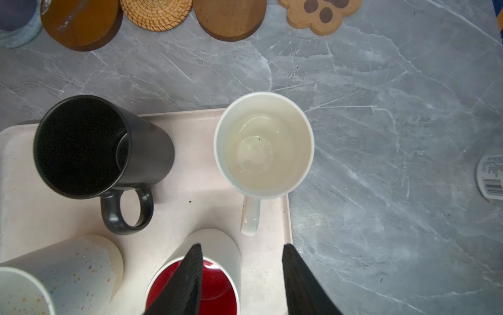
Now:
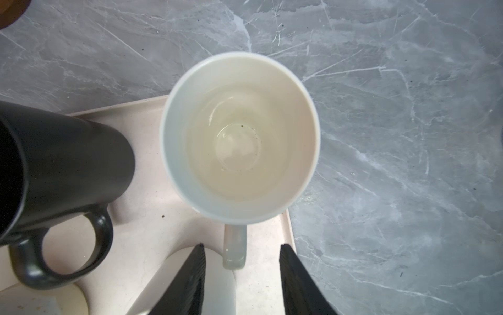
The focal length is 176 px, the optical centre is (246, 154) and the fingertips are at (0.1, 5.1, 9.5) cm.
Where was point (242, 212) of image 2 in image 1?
[258, 193]
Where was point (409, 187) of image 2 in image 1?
[391, 205]
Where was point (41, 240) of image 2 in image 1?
[119, 198]
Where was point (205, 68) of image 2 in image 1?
[246, 100]
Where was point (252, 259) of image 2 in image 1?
[256, 247]
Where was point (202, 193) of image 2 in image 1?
[233, 178]
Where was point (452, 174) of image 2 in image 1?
[430, 199]
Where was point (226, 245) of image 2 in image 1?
[245, 215]
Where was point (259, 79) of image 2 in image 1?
[276, 109]
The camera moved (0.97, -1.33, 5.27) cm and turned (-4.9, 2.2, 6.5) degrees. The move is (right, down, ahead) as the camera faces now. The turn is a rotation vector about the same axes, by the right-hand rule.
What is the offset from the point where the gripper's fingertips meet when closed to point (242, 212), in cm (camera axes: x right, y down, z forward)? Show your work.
Match in image 1: (258, 193)
Lens distortion: small
Without the rotation = (258, 193) rotated by (4.9, -2.2, -6.5) degrees = (255, 176)
Parallax in y = 176 − 212 = -36 px
Pixels from centre = 176 − 154 = 22 px
Depth = (focal length × move down − pixels from centre × move ahead) / parallax = (176 × (-1.33) − 22 × 5.27) / (-36) = (-234.08 − 115.94) / (-36) = -350.02 / (-36) = 9.7 cm
Right of the camera ≈ -0.2 cm
Down from the camera ≈ 3.0 cm
Offset = (right, down, depth) − fingertips = (-0.2, 3.0, 9.7) − (0.1, 5.1, 9.5) = (-0.3, -2.1, 0.2) cm
Is that point where the fingertips would close? maybe
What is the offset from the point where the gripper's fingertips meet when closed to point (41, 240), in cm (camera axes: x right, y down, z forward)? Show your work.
Match in image 1: (119, 198)
Lens distortion: small
Without the rotation = (119, 198) rotated by (4.9, -2.2, -6.5) degrees = (116, 198)
Parallax in x = 116 − 41 = 75 px
Pixels from centre = 116 − 246 = -130 px
Depth = (focal length × move right − pixels from centre × move ahead) / parallax = (176 × 0.97 − (-130) × 5.27) / 75 = (170.72 − (-685.1)) / 75 = 855.82 / 75 = 11.4 cm
Right of the camera ≈ -13.3 cm
Down from the camera ≈ 5.2 cm
Offset = (right, down, depth) − fingertips = (-13.3, 5.2, 11.4) − (0.1, 5.1, 9.5) = (-13.4, 0.1, 1.9) cm
Is that point where the fingertips would close? no
